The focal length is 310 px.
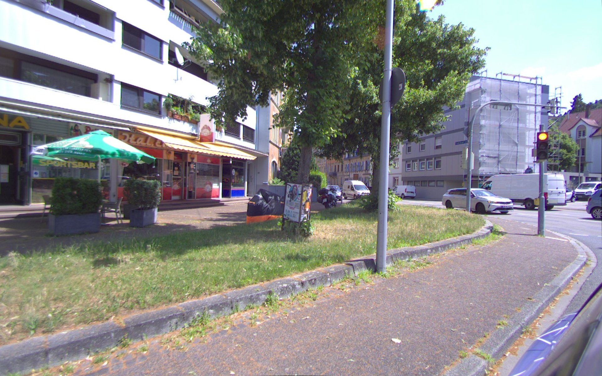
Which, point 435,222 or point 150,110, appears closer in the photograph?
point 435,222

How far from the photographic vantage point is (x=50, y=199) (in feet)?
24.7

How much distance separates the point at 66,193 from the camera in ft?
24.9

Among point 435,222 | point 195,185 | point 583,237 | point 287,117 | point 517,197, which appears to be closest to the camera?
point 287,117

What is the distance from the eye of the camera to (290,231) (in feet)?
23.3

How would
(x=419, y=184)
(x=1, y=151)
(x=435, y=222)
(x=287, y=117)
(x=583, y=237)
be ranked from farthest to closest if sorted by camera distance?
1. (x=419, y=184)
2. (x=1, y=151)
3. (x=583, y=237)
4. (x=435, y=222)
5. (x=287, y=117)

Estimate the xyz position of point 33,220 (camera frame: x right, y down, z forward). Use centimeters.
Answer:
(-830, 110, 982)

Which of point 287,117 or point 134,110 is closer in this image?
point 287,117

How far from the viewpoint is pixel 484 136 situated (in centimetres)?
3802

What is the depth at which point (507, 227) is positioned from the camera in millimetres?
10531

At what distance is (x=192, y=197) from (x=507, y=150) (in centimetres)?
3581

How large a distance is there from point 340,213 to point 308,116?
554cm

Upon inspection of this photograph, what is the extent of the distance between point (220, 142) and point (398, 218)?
1166 cm

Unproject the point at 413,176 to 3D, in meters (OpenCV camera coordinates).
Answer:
(17.83, -1.14, 47.65)

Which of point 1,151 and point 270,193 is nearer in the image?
point 270,193

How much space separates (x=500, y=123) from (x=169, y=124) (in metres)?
35.8

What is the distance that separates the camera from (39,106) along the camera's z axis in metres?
10.5

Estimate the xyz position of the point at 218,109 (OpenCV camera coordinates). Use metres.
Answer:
(-1.85, -1.68, 7.29)

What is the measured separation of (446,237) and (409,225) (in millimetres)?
1521

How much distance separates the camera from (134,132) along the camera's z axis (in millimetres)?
14164

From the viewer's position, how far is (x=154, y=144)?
15.3 meters

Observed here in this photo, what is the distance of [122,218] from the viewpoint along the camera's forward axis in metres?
11.0

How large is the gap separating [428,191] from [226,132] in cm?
3387
